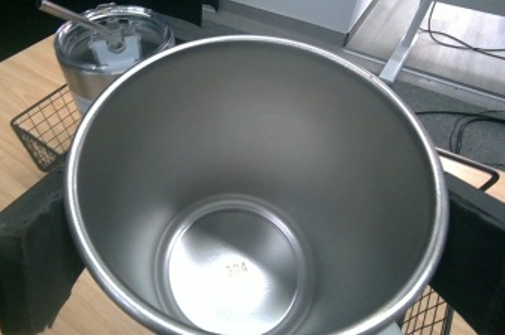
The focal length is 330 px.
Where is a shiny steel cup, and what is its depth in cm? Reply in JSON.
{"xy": [256, 196], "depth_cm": 12.0}
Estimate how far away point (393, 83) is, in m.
1.521
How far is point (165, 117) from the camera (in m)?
0.093
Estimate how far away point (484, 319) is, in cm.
6.4
